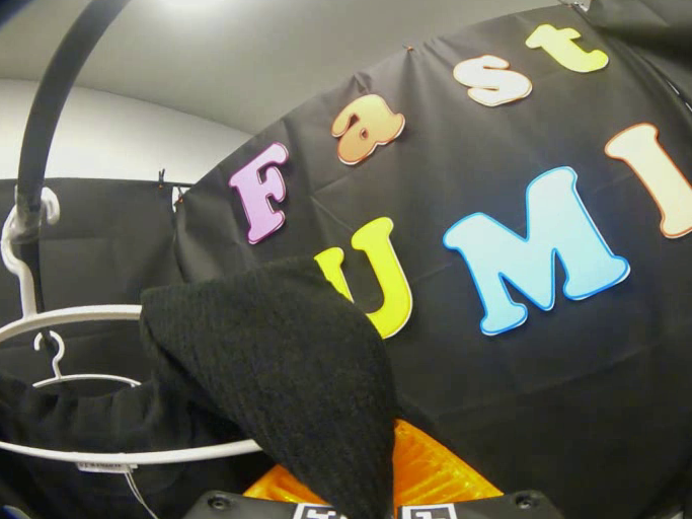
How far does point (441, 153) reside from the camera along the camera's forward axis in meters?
0.76

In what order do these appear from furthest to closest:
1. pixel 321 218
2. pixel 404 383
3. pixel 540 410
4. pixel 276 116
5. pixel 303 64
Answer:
pixel 276 116, pixel 303 64, pixel 321 218, pixel 404 383, pixel 540 410

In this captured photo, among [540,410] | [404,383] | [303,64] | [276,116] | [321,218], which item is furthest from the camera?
[276,116]

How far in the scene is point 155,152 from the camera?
76.99 inches

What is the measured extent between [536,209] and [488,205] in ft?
0.36

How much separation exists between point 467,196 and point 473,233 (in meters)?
0.10

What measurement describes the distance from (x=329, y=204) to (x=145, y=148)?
1.88 m

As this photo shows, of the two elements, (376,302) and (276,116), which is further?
(276,116)

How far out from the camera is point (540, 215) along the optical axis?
586 mm

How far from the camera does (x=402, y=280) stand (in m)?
0.77

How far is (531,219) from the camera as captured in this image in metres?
0.60

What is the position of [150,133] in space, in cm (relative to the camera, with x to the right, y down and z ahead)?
(-150.0, -109.7, 196.2)

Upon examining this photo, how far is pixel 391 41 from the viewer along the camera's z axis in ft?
5.66

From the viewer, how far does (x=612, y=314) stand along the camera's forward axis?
0.47 m

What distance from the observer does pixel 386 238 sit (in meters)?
0.81

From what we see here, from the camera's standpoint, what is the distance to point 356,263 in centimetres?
85.3

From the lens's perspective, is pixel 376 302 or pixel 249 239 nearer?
pixel 376 302

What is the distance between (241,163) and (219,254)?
39.6cm

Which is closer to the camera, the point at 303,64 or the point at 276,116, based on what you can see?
the point at 303,64

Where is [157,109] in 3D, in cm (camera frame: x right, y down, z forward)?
(-154.8, -138.2, 203.6)

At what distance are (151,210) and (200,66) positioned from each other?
146.4 centimetres

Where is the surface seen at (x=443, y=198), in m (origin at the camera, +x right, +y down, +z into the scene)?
(0.230, -0.169, 0.740)

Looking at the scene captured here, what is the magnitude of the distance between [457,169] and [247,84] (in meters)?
2.09
